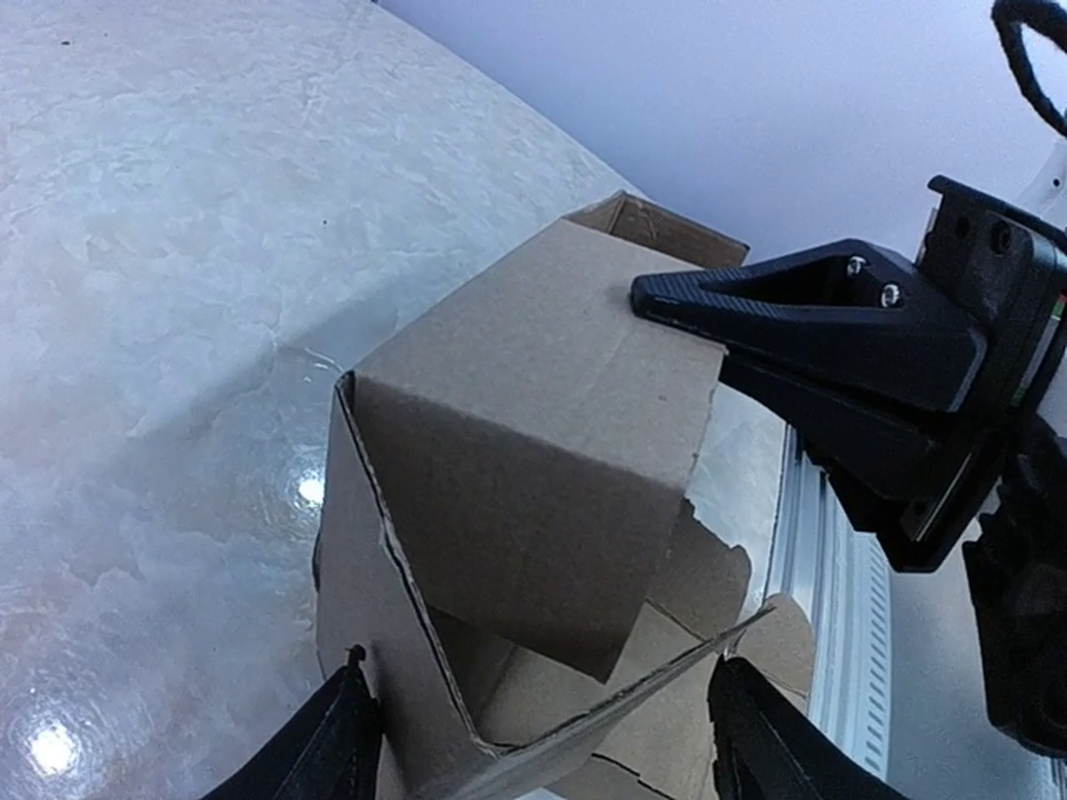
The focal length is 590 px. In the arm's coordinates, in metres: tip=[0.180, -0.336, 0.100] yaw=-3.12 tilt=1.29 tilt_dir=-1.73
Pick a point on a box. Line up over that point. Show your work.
Box: at (517, 434)
Going straight down, the gripper lands at: (382, 761)
Error right in the picture ≈ -0.021 m, after correcting for the viewing angle (in raw pixels, the point is right of the landing spot)
Error up in the picture ≈ 0.027 m
Picture right, in the arm's axes = (cos(yaw), sin(yaw)) = (cos(-3.12), sin(-3.12)) = (-1.000, -0.022)
Picture up, in the arm's axes = (-sin(yaw), cos(yaw)) = (0.022, -1.000)
Move = error right × picture right + error up × picture up = -0.021 × (-1.000, -0.022) + 0.027 × (0.022, -1.000) = (0.022, -0.027) m
New position = tip + move = (0.180, -0.336) + (0.022, -0.027) = (0.202, -0.363) m
Distance to move = √(0.022² + (-0.027)²) = 0.035 m
Lined up already (within 0.02 m)? 0.035 ≥ 0.02, so no
